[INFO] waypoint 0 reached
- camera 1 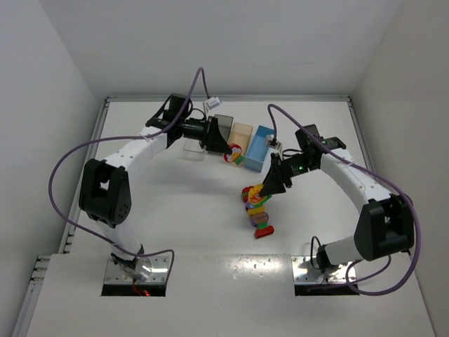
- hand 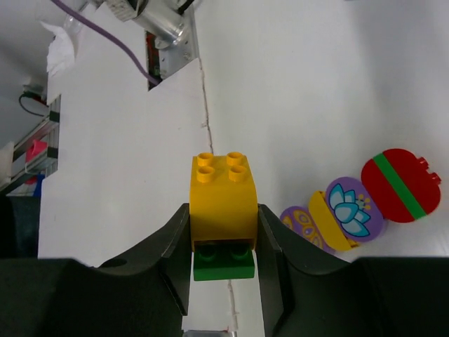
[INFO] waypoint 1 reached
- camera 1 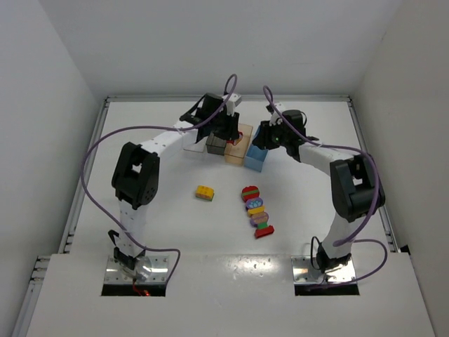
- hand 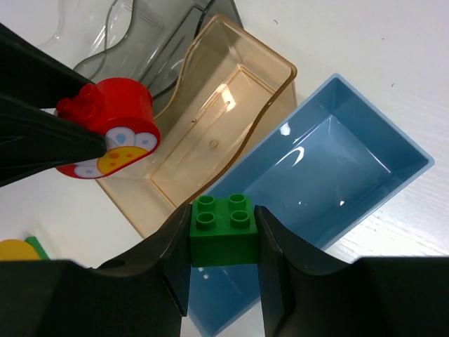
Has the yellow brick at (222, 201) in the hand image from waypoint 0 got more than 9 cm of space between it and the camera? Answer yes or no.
yes
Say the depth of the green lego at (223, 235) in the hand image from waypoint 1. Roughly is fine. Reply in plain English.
I'd say 12 cm.
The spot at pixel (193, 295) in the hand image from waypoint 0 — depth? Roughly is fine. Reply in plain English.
Estimated at 38 cm.
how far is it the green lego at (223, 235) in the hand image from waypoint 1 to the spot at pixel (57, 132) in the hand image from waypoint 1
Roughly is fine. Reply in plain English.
Roughly 9 cm.
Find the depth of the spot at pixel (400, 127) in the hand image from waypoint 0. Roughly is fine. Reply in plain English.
The spot at pixel (400, 127) in the hand image from waypoint 0 sits about 27 cm away.
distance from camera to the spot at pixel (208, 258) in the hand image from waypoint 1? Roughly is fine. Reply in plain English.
Roughly 13 cm from the viewpoint.
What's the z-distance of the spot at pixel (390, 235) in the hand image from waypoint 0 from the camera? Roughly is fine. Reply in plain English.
That's 26 cm.
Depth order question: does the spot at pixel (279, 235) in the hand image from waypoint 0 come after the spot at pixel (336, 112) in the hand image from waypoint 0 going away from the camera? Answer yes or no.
no
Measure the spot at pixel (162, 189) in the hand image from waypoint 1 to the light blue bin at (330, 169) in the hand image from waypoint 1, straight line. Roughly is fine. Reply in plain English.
My estimate is 16 cm.
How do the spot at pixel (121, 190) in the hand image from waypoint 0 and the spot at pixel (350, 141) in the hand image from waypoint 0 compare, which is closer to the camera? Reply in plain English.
The spot at pixel (350, 141) in the hand image from waypoint 0 is closest.
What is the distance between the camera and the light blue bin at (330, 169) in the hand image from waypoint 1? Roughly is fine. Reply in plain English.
The light blue bin at (330, 169) in the hand image from waypoint 1 sits about 22 cm away.
